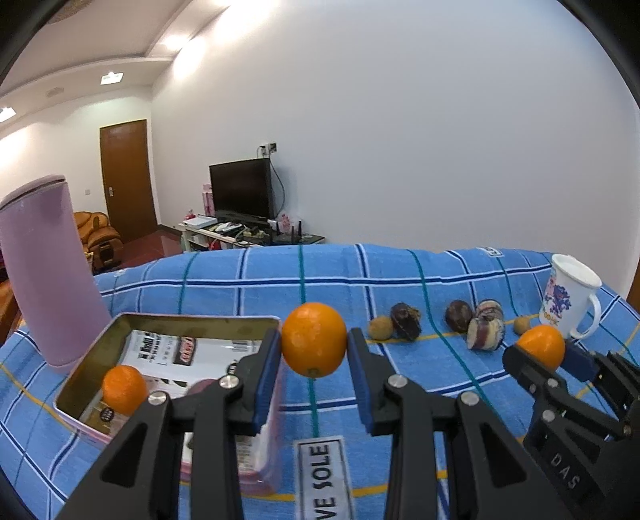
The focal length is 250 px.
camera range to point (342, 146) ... 1301 millimetres
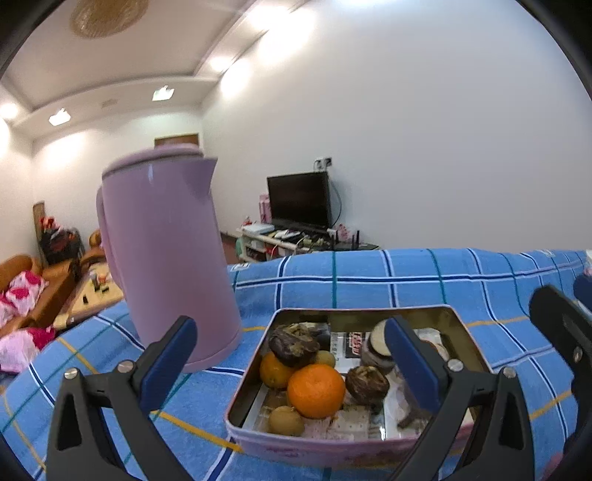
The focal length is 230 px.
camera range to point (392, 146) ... 1248 millimetres
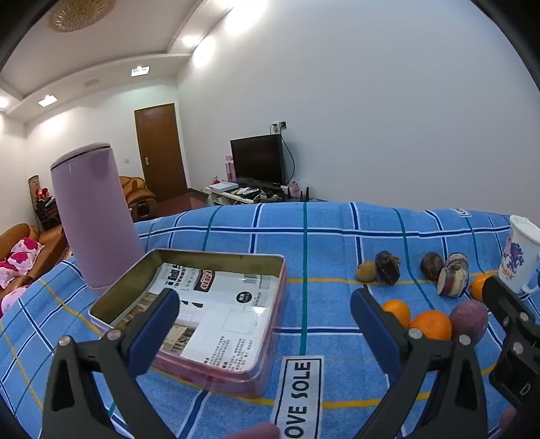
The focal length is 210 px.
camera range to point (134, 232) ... 313 millimetres
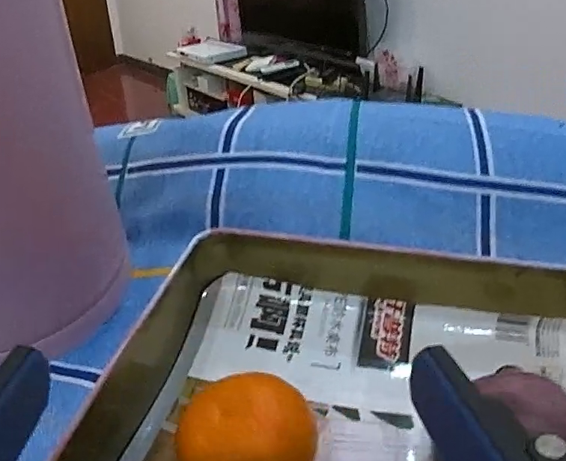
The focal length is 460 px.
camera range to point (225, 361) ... 194 millimetres
